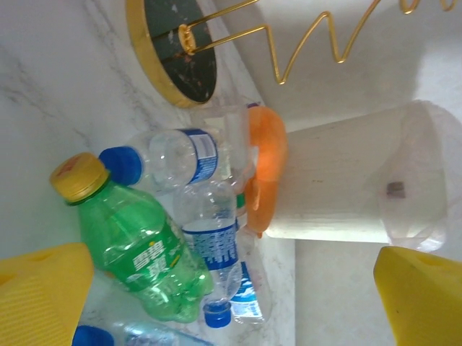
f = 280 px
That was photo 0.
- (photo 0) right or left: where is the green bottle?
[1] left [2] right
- [1]
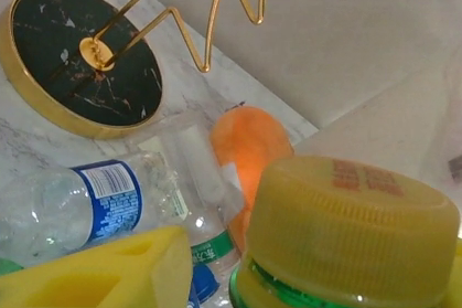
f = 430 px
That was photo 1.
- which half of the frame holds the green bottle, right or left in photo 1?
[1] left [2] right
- [2]
